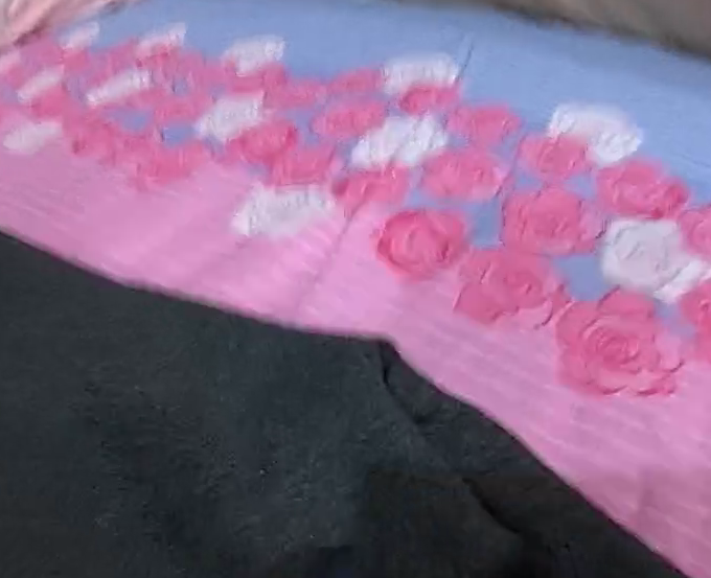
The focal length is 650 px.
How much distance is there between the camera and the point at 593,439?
0.468 feet

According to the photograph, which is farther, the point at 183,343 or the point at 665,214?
the point at 665,214

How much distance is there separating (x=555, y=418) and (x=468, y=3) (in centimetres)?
27.8

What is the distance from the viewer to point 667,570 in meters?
0.102

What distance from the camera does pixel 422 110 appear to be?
0.862 feet

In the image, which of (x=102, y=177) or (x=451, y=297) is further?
(x=102, y=177)

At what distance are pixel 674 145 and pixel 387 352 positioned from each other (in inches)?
6.15

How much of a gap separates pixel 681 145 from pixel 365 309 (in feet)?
0.479

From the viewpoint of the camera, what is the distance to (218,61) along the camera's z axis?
0.342m

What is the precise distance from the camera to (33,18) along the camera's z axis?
46.2 centimetres

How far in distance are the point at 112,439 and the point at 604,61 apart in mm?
267

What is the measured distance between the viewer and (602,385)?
15.4cm

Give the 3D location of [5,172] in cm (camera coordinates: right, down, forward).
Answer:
(-18.2, -6.6, 29.6)

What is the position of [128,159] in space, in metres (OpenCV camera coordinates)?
(-0.103, -0.060, 0.275)

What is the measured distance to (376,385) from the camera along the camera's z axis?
14.2 cm

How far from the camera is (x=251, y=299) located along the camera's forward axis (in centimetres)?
19.4

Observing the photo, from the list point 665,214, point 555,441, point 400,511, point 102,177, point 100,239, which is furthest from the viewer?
point 102,177

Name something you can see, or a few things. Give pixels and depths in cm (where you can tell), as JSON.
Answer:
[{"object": "lilac band", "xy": [454, 62]}, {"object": "pants", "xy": [36, 469], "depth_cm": 14.5}]
